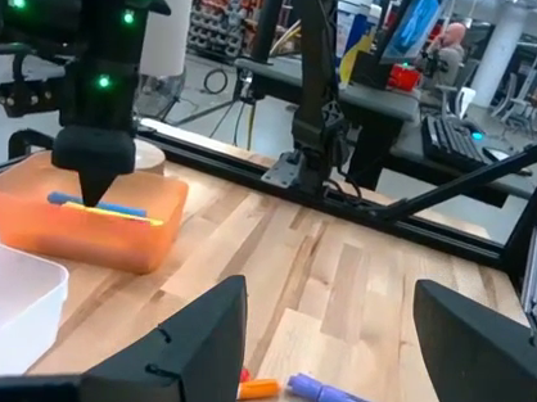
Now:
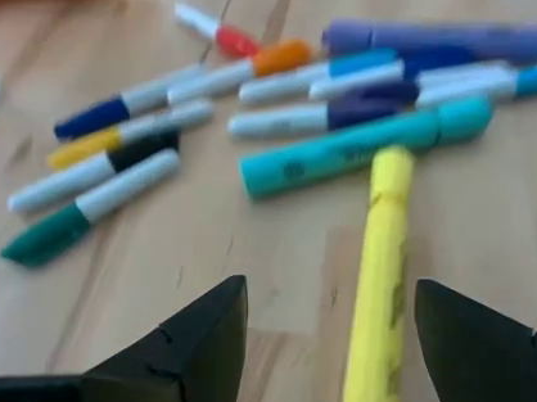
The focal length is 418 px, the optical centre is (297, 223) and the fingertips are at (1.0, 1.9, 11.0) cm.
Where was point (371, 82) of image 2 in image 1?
out of view
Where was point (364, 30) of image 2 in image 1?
[316, 386]
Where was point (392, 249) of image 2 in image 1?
out of view
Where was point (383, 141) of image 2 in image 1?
out of view
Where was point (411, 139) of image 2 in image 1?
out of view
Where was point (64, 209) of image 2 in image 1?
out of view
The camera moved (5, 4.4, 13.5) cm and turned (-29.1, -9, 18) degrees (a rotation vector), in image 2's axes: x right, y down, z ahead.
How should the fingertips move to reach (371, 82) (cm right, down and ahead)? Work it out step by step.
In image 1: out of view, so can't triangulate
Depth by eye ≈ 21.7 cm
Right of the camera = (x - centre x) * depth / focal length = (371 - 297) * 21.7 / 418 = 3.8 cm
Down from the camera = (y - centre y) * depth / focal length = (82 - 223) * 21.7 / 418 = -7.3 cm
From the fingertips = (right, down, depth) - fingertips = (3.8, -7.3, 21.7) - (1.0, 1.9, 11.0) = (2.8, -9.2, 10.7) cm
If I closed now, would that point be between the fingertips? no
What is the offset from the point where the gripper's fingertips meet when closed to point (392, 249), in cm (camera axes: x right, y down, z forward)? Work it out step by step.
In image 1: out of view, so can't triangulate
Depth by eye ≈ 15.4 cm
Right of the camera = (x - centre x) * depth / focal length = (392 - 297) * 15.4 / 418 = 3.5 cm
Down from the camera = (y - centre y) * depth / focal length = (249 - 223) * 15.4 / 418 = 1.0 cm
From the fingertips = (right, down, depth) - fingertips = (3.5, 1.0, 15.4) - (1.0, 1.9, 11.0) = (2.5, -0.9, 4.4) cm
If I closed now, would that point be between the fingertips? no
